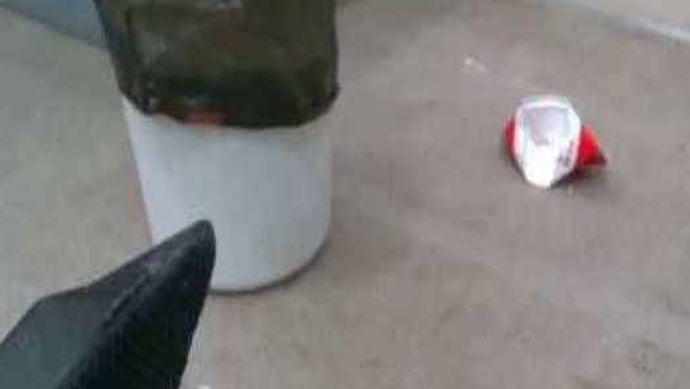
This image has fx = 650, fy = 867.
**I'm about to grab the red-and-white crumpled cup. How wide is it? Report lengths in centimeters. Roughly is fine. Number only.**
10

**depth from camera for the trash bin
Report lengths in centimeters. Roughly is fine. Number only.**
53

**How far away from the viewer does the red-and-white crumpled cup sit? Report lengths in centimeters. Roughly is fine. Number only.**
86

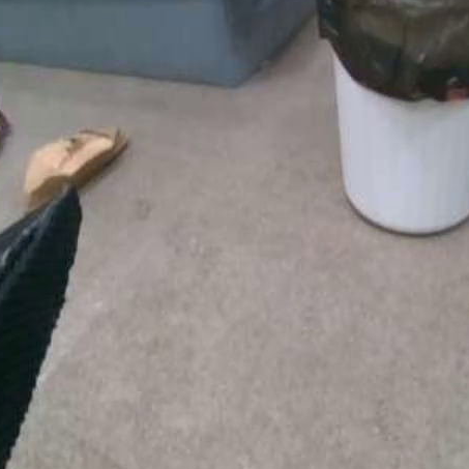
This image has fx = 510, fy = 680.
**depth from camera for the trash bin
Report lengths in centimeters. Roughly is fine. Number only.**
53

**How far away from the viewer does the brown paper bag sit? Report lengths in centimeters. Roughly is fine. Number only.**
81

